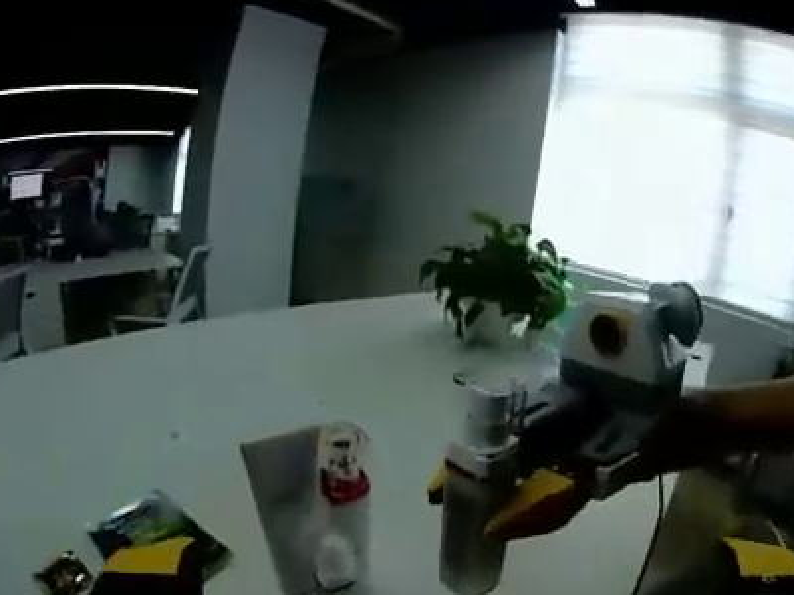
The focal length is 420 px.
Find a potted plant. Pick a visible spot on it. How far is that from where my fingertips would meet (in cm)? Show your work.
Where the fingertips would meet: at (452, 520), depth ≈ 12.4 cm
Potted plant: at (507, 280), depth ≈ 107.1 cm
Ahead = object depth − fingertip depth = 107.1 − 12.4 = 94.7 cm
Right of the fingertips ≈ 12.3 cm
Down from the fingertips ≈ -25.2 cm
Total distance = √(ahead² + right² + down²) = √(94.7² + 12.3² + (-25.2)²) = 98.8 cm
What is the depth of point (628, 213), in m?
2.281
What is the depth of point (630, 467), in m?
0.210
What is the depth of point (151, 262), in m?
2.004
